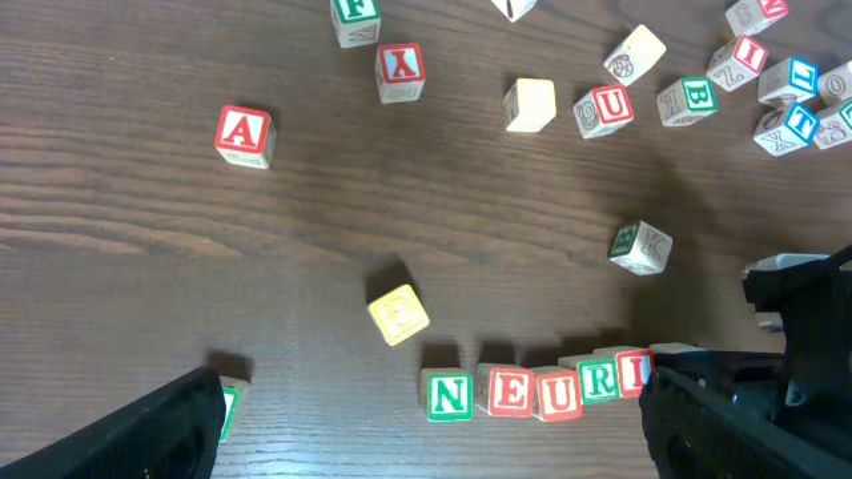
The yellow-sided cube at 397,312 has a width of three centimetres.
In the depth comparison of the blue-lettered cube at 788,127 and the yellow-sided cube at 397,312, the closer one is the yellow-sided cube.
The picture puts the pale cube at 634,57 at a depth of thirty-five centimetres.
